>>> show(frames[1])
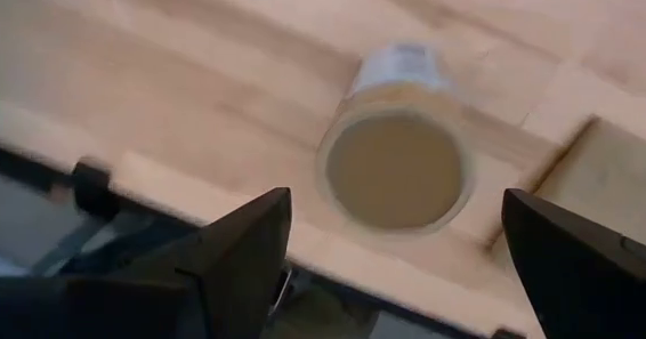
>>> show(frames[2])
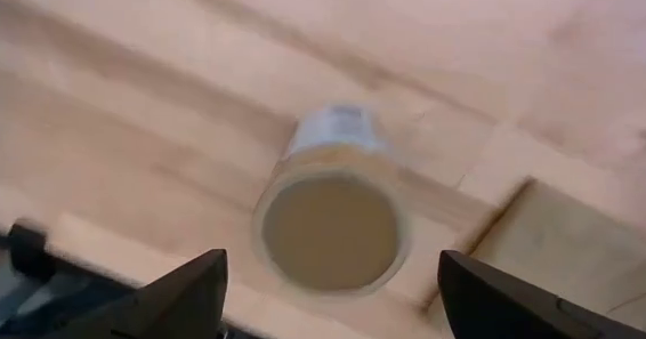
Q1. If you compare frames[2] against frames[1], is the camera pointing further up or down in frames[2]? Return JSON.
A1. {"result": "up"}

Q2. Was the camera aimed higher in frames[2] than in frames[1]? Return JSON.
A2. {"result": "yes"}

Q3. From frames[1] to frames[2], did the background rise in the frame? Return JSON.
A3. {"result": "no"}

